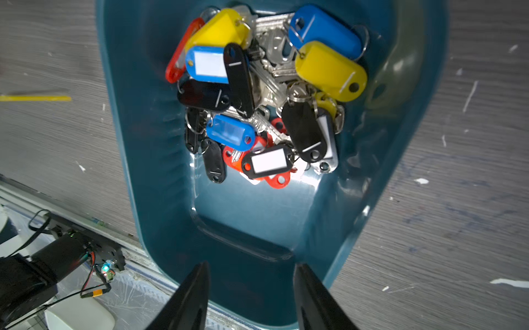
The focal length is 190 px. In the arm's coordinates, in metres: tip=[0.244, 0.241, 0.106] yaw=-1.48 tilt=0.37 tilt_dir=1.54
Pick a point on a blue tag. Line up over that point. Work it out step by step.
Blue tag: pixel (313, 24)
Spot straight below the gripper: (292, 184)
Gap right in the image ≈ 0.007 m
Gap up in the image ≈ 0.113 m
Image right, in the arm's axes = (cos(yaw), sin(yaw)) = (cos(-1.48), sin(-1.48)) = (0.091, -0.996)
Image up, in the arm's axes = (-sin(yaw), cos(yaw)) = (0.996, 0.091)
Move = gap right × image right + gap up × image up = 0.007 × (0.091, -0.996) + 0.113 × (0.996, 0.091) = (0.113, 0.003) m
New position = tip + move = (0.244, 0.241) + (0.113, 0.003) = (0.357, 0.244) m
Length of the move = √(0.113² + 0.003²) = 0.113 m
Lined up already (within 0.02 m)? 0.113 ≥ 0.02, so no
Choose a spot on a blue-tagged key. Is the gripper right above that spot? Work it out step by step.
Blue-tagged key: pixel (204, 58)
Spot straight below the gripper: (292, 184)
Gap right in the image ≈ -0.062 m
Gap up in the image ≈ 0.096 m
Image right, in the arm's axes = (cos(yaw), sin(yaw)) = (cos(-1.48), sin(-1.48)) = (0.091, -0.996)
Image up, in the arm's axes = (-sin(yaw), cos(yaw)) = (0.996, 0.091)
Move = gap right × image right + gap up × image up = -0.062 × (0.091, -0.996) + 0.096 × (0.996, 0.091) = (0.090, 0.070) m
New position = tip + move = (0.244, 0.241) + (0.090, 0.070) = (0.334, 0.311) m
Length of the move = √(0.090² + 0.070²) = 0.114 m
Lined up (within 0.02 m)? 0.114 ≥ 0.02, so no
